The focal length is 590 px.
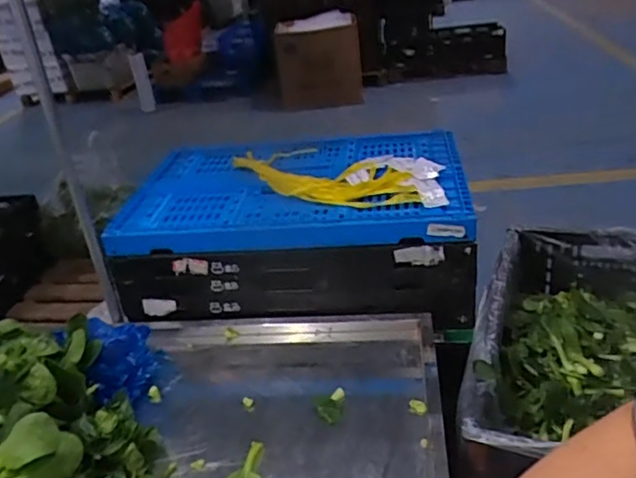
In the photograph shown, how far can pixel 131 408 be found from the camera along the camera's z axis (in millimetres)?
810

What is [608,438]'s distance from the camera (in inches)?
14.14

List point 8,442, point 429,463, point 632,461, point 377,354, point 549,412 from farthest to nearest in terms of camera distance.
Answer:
1. point 377,354
2. point 549,412
3. point 429,463
4. point 8,442
5. point 632,461

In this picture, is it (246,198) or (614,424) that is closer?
(614,424)

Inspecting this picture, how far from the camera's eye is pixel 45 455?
0.625 metres

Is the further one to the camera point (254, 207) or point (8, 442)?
point (254, 207)

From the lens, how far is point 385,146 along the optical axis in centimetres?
109.9

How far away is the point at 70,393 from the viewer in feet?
2.457

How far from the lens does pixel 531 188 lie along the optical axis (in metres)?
2.608

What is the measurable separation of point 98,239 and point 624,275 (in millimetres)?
939

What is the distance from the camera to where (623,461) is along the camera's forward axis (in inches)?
13.61

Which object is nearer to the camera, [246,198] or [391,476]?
[391,476]

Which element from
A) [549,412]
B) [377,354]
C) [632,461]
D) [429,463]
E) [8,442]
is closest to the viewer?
[632,461]

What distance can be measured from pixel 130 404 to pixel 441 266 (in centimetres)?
48.5

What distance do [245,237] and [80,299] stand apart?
1596 mm

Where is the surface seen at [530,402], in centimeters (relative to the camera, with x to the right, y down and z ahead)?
(31.5, 24.2, 87.2)

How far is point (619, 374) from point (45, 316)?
1.971 m

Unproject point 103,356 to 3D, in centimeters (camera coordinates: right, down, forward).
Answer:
(-29.1, 15.9, 80.0)

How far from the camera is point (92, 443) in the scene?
0.730 m

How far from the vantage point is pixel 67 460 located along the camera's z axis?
64.9cm

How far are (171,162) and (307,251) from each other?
388 millimetres

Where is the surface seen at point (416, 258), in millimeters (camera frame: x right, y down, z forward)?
(147, 28, 876)

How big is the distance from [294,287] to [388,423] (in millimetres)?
260
